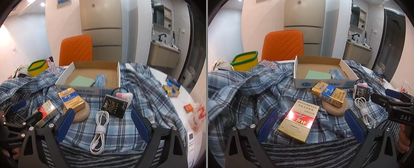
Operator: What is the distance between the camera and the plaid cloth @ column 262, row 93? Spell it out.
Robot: Nineteen centimetres.
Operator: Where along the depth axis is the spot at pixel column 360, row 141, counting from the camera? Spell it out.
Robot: Five centimetres.
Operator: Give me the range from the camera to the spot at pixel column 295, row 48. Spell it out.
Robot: Fifty-five centimetres.
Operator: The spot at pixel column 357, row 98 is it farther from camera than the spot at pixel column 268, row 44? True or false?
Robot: False.
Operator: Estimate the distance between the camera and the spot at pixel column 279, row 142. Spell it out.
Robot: Twelve centimetres.
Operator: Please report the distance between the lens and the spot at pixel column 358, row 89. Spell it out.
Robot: Twenty-three centimetres.
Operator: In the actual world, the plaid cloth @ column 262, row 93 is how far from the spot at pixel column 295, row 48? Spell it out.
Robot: Forty-eight centimetres.
